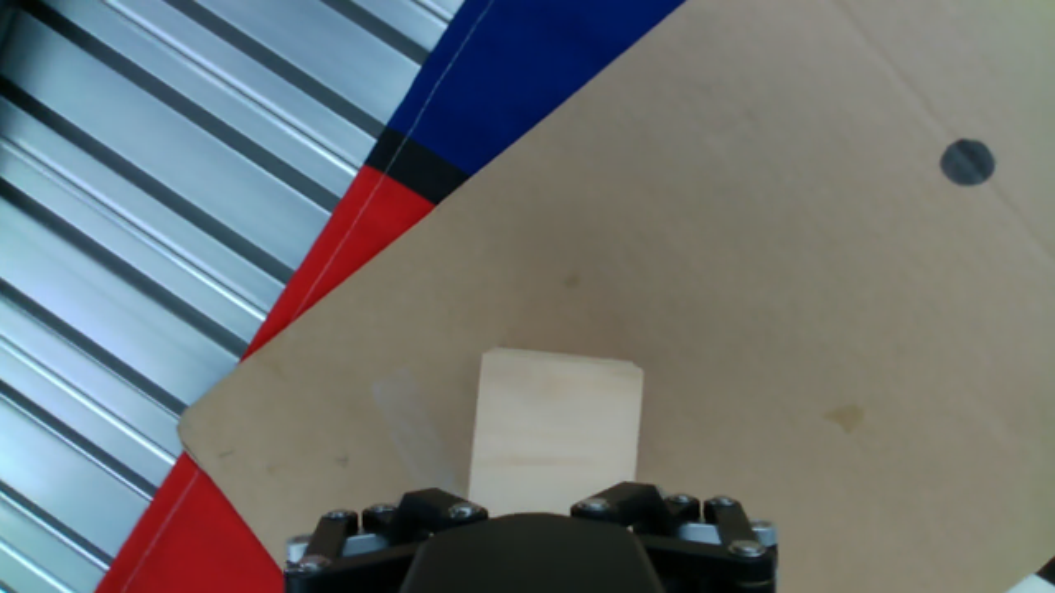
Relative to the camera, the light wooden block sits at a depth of 27.5 cm.
